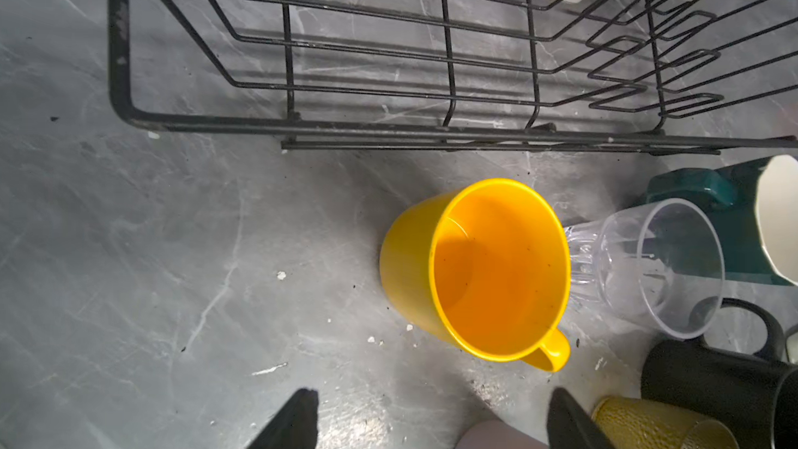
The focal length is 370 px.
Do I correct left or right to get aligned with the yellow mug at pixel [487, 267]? Pretty sure it's right.
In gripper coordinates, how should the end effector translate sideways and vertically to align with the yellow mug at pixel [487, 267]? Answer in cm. You'd move 3.9 cm right and 6.5 cm down.
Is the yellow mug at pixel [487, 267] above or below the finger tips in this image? The yellow mug at pixel [487, 267] appears above the finger tips in the image.
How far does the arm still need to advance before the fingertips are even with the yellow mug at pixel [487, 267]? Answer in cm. 14.7 cm from the fingertips.
